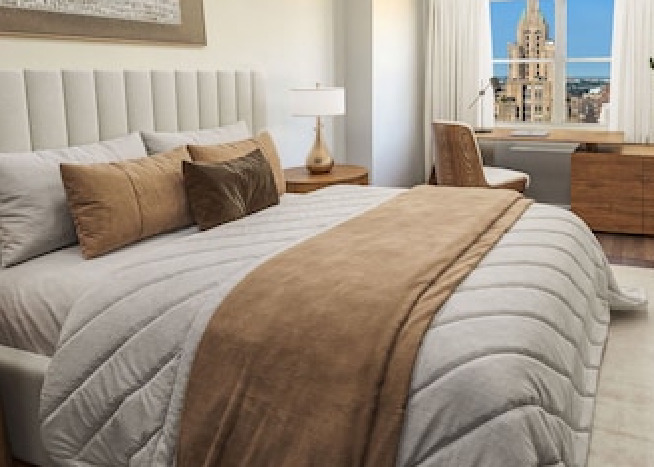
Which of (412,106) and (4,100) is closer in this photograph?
(4,100)

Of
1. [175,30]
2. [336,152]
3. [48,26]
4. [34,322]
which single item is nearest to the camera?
[34,322]

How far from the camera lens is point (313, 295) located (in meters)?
1.84

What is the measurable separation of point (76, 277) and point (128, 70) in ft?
4.12

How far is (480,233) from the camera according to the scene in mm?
2491

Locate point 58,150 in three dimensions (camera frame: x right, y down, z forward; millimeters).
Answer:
(-1033, -339, 2804)

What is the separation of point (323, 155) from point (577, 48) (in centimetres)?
301

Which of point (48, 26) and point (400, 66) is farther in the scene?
point (400, 66)

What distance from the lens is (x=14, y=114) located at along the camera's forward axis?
2.69 metres

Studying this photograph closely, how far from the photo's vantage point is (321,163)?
4226mm

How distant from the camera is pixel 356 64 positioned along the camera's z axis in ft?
16.9

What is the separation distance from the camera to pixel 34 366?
2.26 m

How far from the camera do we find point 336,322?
1.71m

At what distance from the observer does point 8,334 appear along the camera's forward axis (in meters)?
2.40

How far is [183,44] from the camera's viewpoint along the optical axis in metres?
3.56

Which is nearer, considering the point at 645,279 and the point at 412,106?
the point at 645,279

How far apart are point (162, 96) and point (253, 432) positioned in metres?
2.13

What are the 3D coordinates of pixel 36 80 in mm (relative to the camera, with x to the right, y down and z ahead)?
(-1109, -609, 2777)

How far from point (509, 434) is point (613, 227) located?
3908mm

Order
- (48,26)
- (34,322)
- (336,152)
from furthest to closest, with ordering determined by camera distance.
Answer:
(336,152)
(48,26)
(34,322)

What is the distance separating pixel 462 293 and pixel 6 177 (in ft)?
5.59

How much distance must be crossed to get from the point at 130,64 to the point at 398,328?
7.41ft

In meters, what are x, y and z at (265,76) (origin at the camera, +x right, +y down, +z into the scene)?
(-0.37, -1.01, 4.26)
